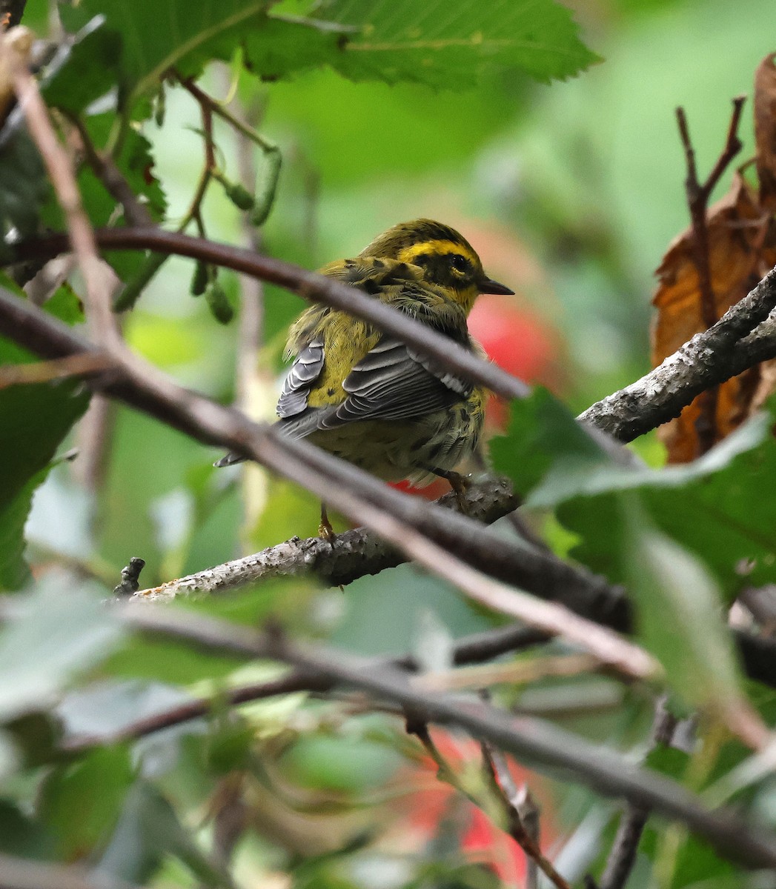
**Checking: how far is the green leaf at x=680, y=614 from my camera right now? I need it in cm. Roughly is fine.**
Its depth is about 39 centimetres.

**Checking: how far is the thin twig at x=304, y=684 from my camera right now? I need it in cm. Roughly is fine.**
Its depth is about 44 centimetres.

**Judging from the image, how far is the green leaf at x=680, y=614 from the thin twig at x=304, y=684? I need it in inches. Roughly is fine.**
Estimated: 4 inches.

